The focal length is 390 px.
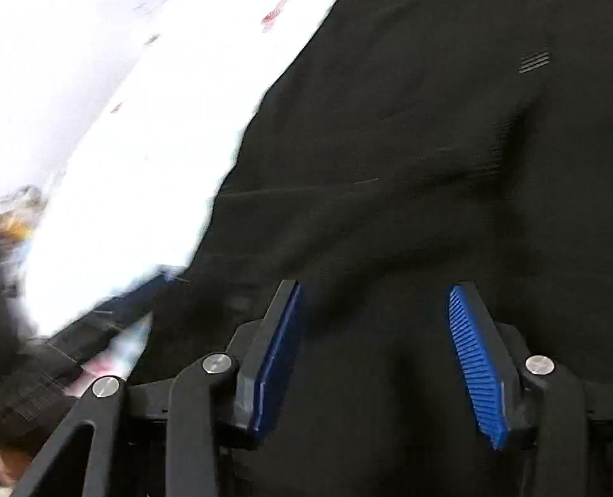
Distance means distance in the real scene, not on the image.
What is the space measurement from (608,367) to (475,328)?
86 mm

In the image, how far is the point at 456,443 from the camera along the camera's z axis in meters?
0.142

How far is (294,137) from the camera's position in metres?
0.282

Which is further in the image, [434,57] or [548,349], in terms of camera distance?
[434,57]

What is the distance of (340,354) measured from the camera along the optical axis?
0.189 m

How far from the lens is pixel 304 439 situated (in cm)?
17.7

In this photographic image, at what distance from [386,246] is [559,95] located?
13.0 cm

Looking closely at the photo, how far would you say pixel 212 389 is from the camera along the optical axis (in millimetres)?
79

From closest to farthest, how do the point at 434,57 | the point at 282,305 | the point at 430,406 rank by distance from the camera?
the point at 282,305, the point at 430,406, the point at 434,57

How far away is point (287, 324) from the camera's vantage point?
10.6 cm

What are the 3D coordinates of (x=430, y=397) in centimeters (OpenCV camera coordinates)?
(5.2, 6.8, 15.8)

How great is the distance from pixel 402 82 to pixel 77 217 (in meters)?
0.516

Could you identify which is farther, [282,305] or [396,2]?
[396,2]

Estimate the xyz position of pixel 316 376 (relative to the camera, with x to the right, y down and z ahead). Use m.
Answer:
(0.004, 0.065, 0.190)

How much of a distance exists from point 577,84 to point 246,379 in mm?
218

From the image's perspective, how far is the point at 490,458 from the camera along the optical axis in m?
0.131

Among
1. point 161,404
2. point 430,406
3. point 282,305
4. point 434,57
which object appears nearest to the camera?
point 161,404

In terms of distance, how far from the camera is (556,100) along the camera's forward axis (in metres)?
0.169

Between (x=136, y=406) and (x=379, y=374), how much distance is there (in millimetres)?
122

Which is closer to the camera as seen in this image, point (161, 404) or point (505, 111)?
point (161, 404)

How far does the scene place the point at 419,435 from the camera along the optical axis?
151 millimetres

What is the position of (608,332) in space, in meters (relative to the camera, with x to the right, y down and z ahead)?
(0.123, 0.041, 0.123)

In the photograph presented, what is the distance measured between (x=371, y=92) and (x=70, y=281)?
44.2cm
